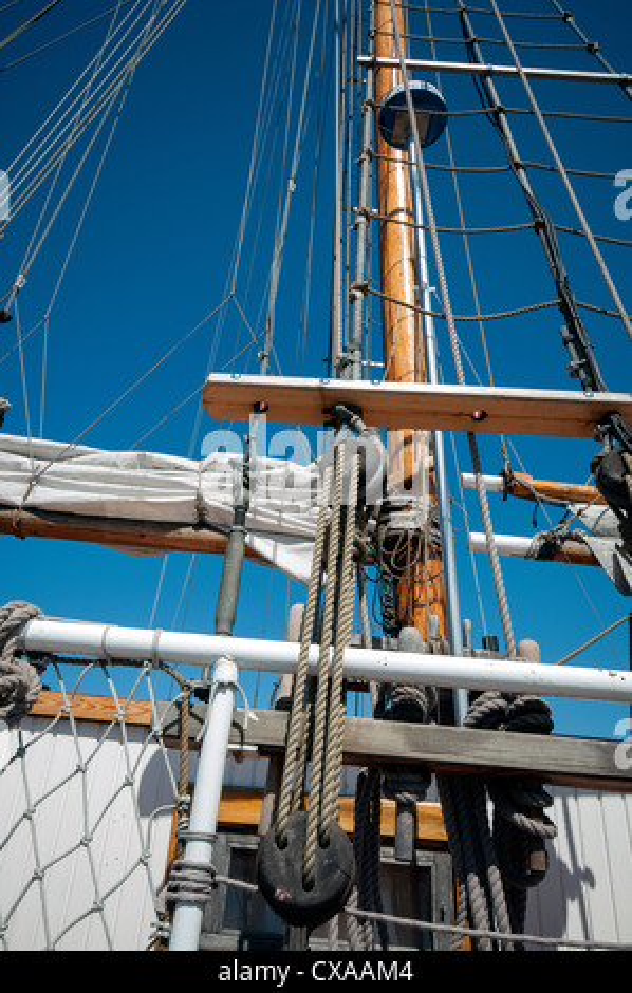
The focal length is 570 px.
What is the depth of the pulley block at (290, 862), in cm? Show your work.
Opposite edges: (306, 811), (306, 928)
Physical size ≈ 23.9 cm
Size in the image = 928 - 811 = 117 px
Distance from the camera = focal length × physical size / size in the image = 570 × 23.9 / 117 = 116.4 cm
